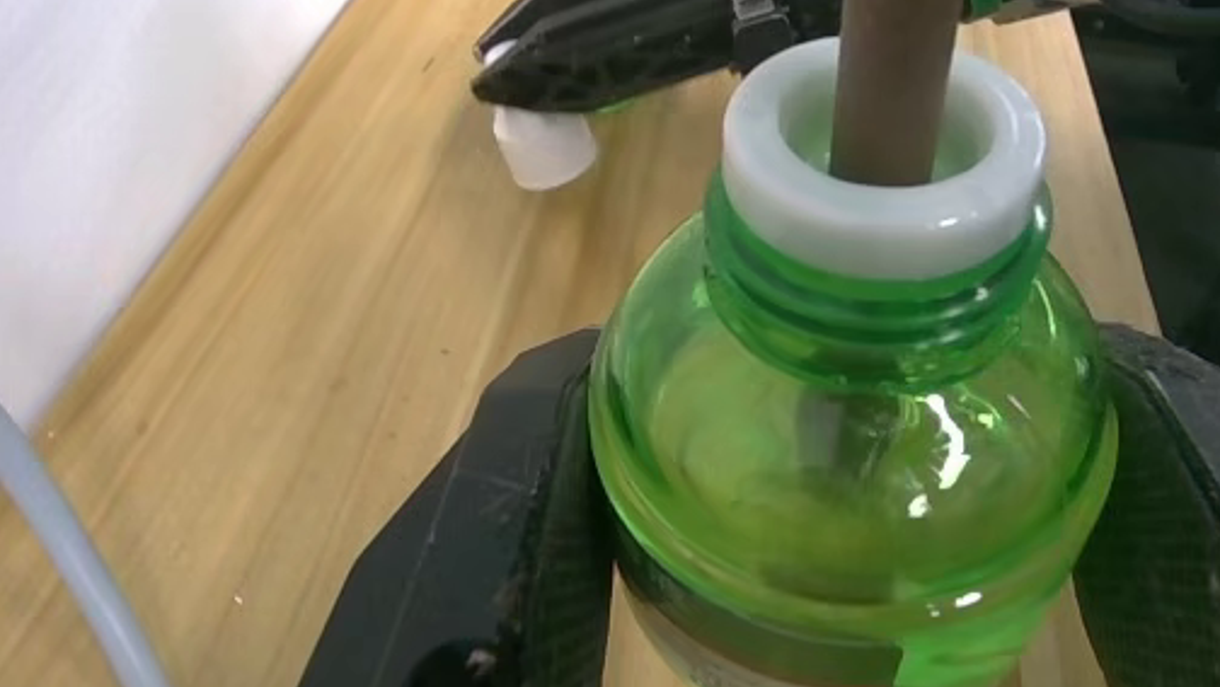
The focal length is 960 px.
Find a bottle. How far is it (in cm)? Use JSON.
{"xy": [855, 419], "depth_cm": 6.7}
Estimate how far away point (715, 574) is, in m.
0.068
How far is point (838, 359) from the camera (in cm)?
6.5
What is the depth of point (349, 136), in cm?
31.5
